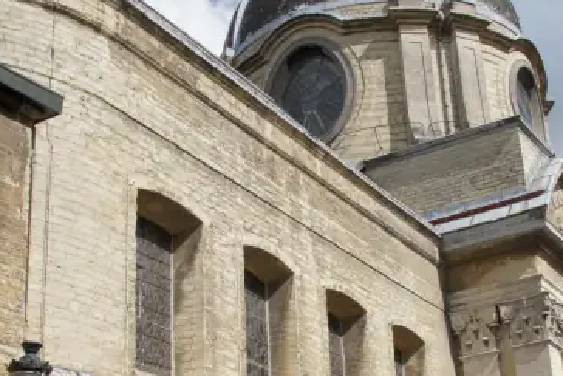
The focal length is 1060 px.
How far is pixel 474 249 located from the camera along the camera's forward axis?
2131 cm

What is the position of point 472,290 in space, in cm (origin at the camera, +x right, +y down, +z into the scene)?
(385, 205, 2114)

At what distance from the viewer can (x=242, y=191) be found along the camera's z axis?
612 inches

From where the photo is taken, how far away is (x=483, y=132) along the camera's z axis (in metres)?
23.6

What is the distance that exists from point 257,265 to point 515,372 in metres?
6.74

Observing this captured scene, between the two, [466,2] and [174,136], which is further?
[466,2]

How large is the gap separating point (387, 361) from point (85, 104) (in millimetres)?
7788

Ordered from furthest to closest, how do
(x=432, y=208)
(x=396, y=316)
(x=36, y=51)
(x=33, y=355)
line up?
1. (x=432, y=208)
2. (x=396, y=316)
3. (x=36, y=51)
4. (x=33, y=355)

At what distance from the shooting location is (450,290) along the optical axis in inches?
843

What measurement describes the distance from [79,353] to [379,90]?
17678 millimetres

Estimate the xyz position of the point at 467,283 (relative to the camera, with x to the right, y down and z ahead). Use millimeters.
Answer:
(3787, 1946, 21319)

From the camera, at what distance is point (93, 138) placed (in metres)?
13.0

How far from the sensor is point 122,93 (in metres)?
13.8

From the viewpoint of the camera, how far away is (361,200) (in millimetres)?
18772

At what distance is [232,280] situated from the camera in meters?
14.7

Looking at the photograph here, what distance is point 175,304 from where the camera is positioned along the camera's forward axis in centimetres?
1419

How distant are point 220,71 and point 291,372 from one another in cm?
452

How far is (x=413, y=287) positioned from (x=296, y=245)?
424cm

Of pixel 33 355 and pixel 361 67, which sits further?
pixel 361 67

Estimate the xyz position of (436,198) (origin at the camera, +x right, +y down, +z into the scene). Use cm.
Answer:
(349, 24, 2370)

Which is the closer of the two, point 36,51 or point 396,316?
point 36,51

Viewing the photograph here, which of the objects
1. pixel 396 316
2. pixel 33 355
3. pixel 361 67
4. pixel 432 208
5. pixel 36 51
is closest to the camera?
pixel 33 355

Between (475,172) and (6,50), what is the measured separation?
12857mm
